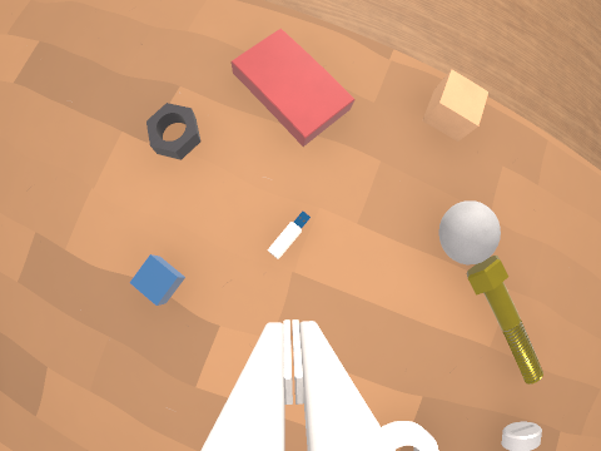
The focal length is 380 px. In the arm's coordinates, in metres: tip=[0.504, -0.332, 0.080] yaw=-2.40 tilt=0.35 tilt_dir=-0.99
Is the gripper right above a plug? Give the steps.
Plug: pixel (288, 236)
Where the gripper would land: (279, 303)
Offset right in the picture ≈ 0.009 m
Offset up in the picture ≈ 0.050 m
Picture right, in the arm's axes = (cos(yaw), sin(yaw)) = (cos(-2.40), sin(-2.40)) = (-0.737, -0.675)
Picture up, in the arm's axes = (-sin(yaw), cos(yaw)) = (0.675, -0.737)
Move = offset right × picture right + offset up × picture up = 0.009 × (-0.737, -0.675) + 0.050 × (0.675, -0.737) = (0.027, -0.043) m
New position = tip + move = (0.504, -0.332) + (0.027, -0.043) = (0.531, -0.375) m
Length of the move = √(0.027² + (-0.043)²) = 0.051 m
Lined up (within 0.02 m)? 0.051 ≥ 0.02, so no
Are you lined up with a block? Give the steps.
Block: pixel (157, 279)
Where the gripper would land: (279, 303)
Offset right in the picture ≈ -0.087 m
Offset up in the picture ≈ 0.020 m
Picture right, in the arm's axes = (cos(yaw), sin(yaw)) = (cos(-2.40), sin(-2.40)) = (-0.737, -0.675)
Picture up, in the arm's axes = (-sin(yaw), cos(yaw)) = (0.675, -0.737)
Move = offset right × picture right + offset up × picture up = -0.087 × (-0.737, -0.675) + 0.020 × (0.675, -0.737) = (0.078, 0.044) m
New position = tip + move = (0.504, -0.332) + (0.078, 0.044) = (0.582, -0.288) m
Length of the move = √(0.078² + 0.044²) = 0.090 m
Lined up (within 0.02 m)? 0.090 ≥ 0.02, so no
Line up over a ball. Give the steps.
Ball: pixel (470, 232)
Where the gripper would land: (279, 303)
Offset right in the picture ≈ 0.139 m
Offset up in the picture ≈ 0.044 m
Picture right, in the arm's axes = (cos(yaw), sin(yaw)) = (cos(-2.40), sin(-2.40)) = (-0.737, -0.675)
Picture up, in the arm's axes = (-sin(yaw), cos(yaw)) = (0.675, -0.737)
Move = offset right × picture right + offset up × picture up = 0.139 × (-0.737, -0.675) + 0.044 × (0.675, -0.737) = (-0.073, -0.126) m
New position = tip + move = (0.504, -0.332) + (-0.073, -0.126) = (0.431, -0.458) m
Length of the move = √((-0.073)² + (-0.126)²) = 0.146 m
Lined up before the move (within 0.02 m)? 0.146 ≥ 0.02, so no
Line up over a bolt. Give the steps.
Bolt: pixel (506, 315)
Where the gripper would land: (279, 303)
Offset right in the picture ≈ 0.185 m
Offset up in the picture ≈ -0.024 m
Picture right, in the arm's axes = (cos(yaw), sin(yaw)) = (cos(-2.40), sin(-2.40)) = (-0.737, -0.675)
Picture up, in the arm's axes = (-sin(yaw), cos(yaw)) = (0.675, -0.737)
Move = offset right × picture right + offset up × picture up = 0.185 × (-0.737, -0.675) + (-0.024) × (0.675, -0.737) = (-0.153, -0.107) m
New position = tip + move = (0.504, -0.332) + (-0.153, -0.107) = (0.351, -0.439) m
Length of the move = √((-0.153)² + (-0.107)²) = 0.187 m
Lined up before the move (within 0.02 m)? 0.187 ≥ 0.02, so no
